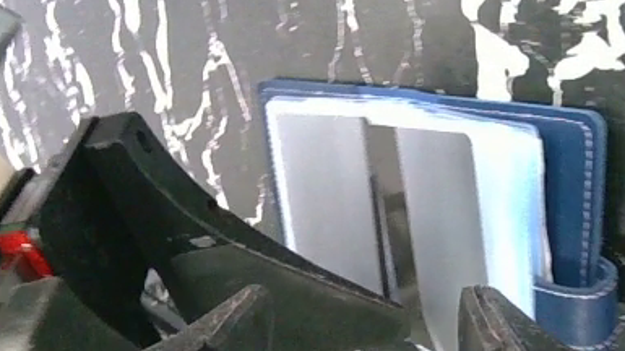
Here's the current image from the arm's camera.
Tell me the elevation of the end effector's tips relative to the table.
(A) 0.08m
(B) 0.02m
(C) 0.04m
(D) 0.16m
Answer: (A) 0.08m
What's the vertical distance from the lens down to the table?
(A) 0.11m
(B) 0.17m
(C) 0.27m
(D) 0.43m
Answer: (B) 0.17m
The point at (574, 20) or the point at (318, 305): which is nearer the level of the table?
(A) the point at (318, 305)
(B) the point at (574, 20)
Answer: (B) the point at (574, 20)
